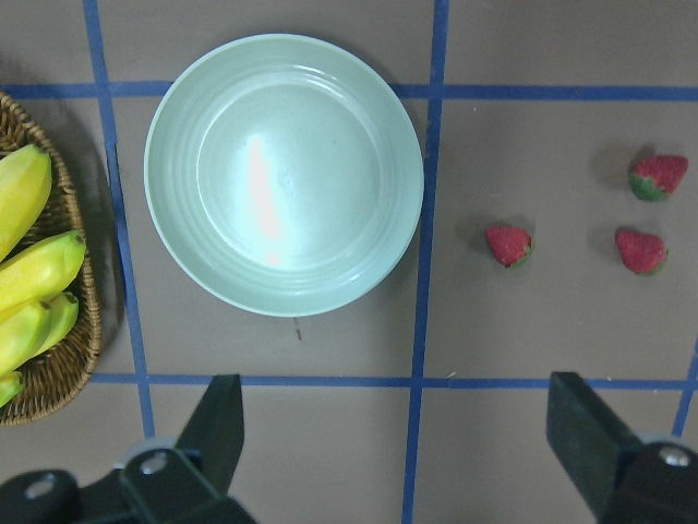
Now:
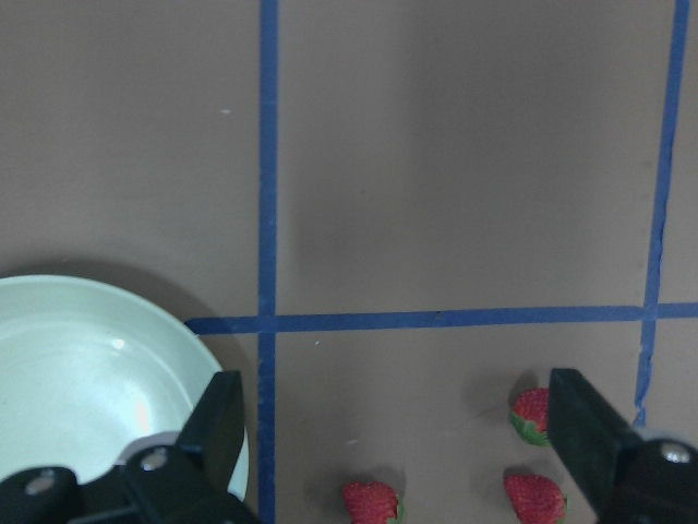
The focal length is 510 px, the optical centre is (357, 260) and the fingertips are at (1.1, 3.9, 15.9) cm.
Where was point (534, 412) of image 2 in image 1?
[653, 171]
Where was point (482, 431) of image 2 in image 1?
[602, 193]
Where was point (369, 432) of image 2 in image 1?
[509, 188]
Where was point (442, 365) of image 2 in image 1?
[575, 134]
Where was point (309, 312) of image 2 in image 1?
[469, 82]
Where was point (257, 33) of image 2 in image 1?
out of view
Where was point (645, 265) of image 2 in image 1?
out of view
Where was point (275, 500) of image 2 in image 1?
[432, 235]
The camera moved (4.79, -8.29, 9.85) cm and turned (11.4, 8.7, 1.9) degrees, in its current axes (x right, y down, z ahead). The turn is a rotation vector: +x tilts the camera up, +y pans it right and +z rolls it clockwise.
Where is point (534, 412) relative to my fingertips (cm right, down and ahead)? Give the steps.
Same point in image 1: (653, 171)
Lens distortion: small
Corrected for the turn = (653, 171) rotated by (-11.4, -8.7, -1.9) degrees = (552, 268)
Disparity in y = 268 - 412 = -144 px
Pixels from centre = 268 - 260 = 8 px
Depth = (focal length × move down - pixels from centre × move ahead) / disparity = (510 × (-8.29) - 8 × 9.85) / (-144) = (-4227.9 - 78.8) / (-144) = -4306.7 / (-144) = 29.9 cm
Right of the camera = (x - centre x) × depth / focal length = (534 - 357) × 29.9 / 510 = 10.4 cm
Down from the camera = (y - centre y) × depth / focal length = (412 - 260) × 29.9 / 510 = 8.9 cm
From the fingertips = (right, down, depth) - fingertips = (10.4, 8.9, 29.9) - (1.1, 3.9, 15.9) = (9.3, 5.0, 14.0) cm
Between the fingers? no
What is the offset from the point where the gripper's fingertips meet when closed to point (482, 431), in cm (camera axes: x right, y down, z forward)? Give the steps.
Same point in image 1: (602, 193)
Lens distortion: small
Corrected for the turn = (602, 193) rotated by (-11.4, -8.7, -1.9) degrees = (510, 290)
Disparity in y = 290 - 431 = -141 px
Pixels from centre = 290 - 260 = 30 px
Depth = (focal length × move down - pixels from centre × move ahead) / disparity = (510 × (-8.29) - 30 × 9.85) / (-141) = (-4227.9 - 295.5) / (-141) = -4523.4 / (-141) = 32.1 cm
Right of the camera = (x - centre x) × depth / focal length = (482 - 357) × 32.1 / 510 = 7.9 cm
Down from the camera = (y - centre y) × depth / focal length = (431 - 260) × 32.1 / 510 = 10.8 cm
From the fingertips = (right, down, depth) - fingertips = (7.9, 10.8, 32.1) - (1.1, 3.9, 15.9) = (6.8, 6.9, 16.2) cm
Between the fingers? no
